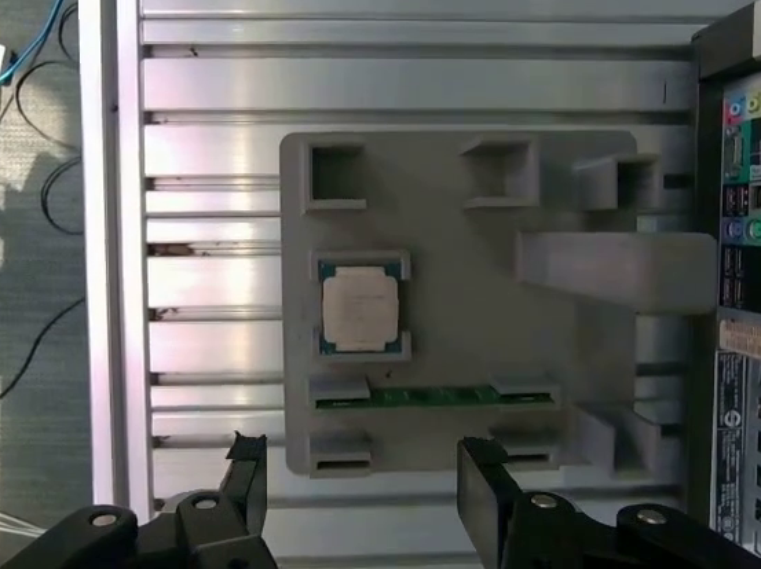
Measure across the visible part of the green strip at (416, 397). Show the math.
Physical size: about 13.0 cm
Endpoints: (321, 400), (546, 394)
Size in the image = sqrt((546 - 321)^2 + (400 - 394)^2) = 225 px
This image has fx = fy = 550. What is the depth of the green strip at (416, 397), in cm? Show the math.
Distance = focal length * physical size / size in the image = 550 * 13.0 / 225 = 31.8 cm
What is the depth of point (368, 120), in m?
0.330
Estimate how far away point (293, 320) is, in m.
0.325
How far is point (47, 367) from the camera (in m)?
1.147
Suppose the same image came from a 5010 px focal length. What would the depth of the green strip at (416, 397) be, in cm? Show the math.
Distance = focal length * physical size / size in the image = 5010 * 13.0 / 225 = 289.5 cm
